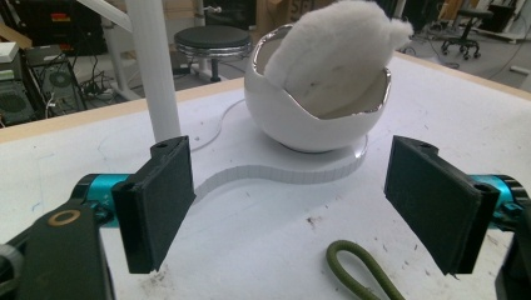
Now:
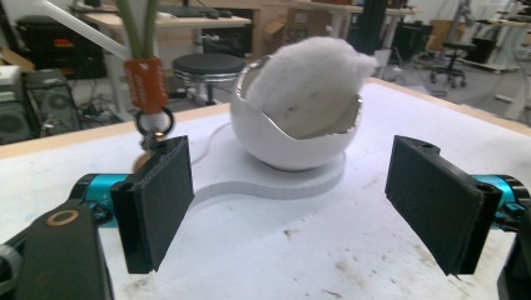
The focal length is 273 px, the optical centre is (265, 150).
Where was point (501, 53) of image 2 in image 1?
[519, 21]
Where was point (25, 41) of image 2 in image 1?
[20, 16]
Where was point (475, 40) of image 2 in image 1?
[491, 7]
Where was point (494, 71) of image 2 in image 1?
[510, 41]
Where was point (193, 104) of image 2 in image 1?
[197, 80]
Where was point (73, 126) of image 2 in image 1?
[76, 105]
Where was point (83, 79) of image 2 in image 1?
[83, 55]
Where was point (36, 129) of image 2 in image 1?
[40, 108]
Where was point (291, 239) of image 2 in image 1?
[315, 227]
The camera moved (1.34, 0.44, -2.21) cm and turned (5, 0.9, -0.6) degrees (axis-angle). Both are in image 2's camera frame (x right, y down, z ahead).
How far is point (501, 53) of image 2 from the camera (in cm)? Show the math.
In image 1: (519, 21)
Lens distortion: small
With the camera's turn undone = (519, 21) rotated by (-5, -0.9, 0.6) degrees = (504, 53)
Parallax in x = 504 - 501 = 3 px, too small to triangulate
Depth ≈ 362.5 cm
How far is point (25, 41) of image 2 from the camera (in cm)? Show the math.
In image 1: (20, 16)
Lens distortion: small
With the camera's turn undone = (20, 16) rotated by (-5, -0.9, 0.6) degrees = (23, 40)
Parallax in x = 23 - 25 = -2 px, too small to triangulate
Depth ≈ 205.1 cm
